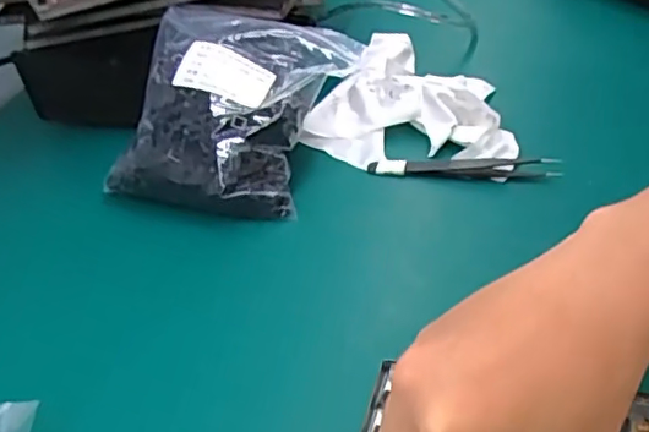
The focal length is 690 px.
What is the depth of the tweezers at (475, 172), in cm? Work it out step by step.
Opposite edges: (366, 168), (560, 170)
Actual size across the view ≈ 12.9 cm
Size in the image = √((560 - 366)² + (170 - 168)²) = 194 px
Distance from the camera = focal length · actual size / size in the image = 690 · 12.9 / 194 = 45.9 cm
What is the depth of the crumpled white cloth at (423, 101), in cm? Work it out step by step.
Opposite edges: (300, 133), (500, 119)
Actual size across the view ≈ 15.4 cm
Size in the image = √((500 - 300)² + (133 - 119)²) = 200 px
Distance from the camera = focal length · actual size / size in the image = 690 · 15.4 / 200 = 53.1 cm
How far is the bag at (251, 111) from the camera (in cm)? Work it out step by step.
Opposite edges: (264, 17), (196, 211)
Actual size across the view ≈ 14.2 cm
Size in the image = √((264 - 196)² + (211 - 17)²) = 206 px
Distance from the camera = focal length · actual size / size in the image = 690 · 14.2 / 206 = 47.6 cm
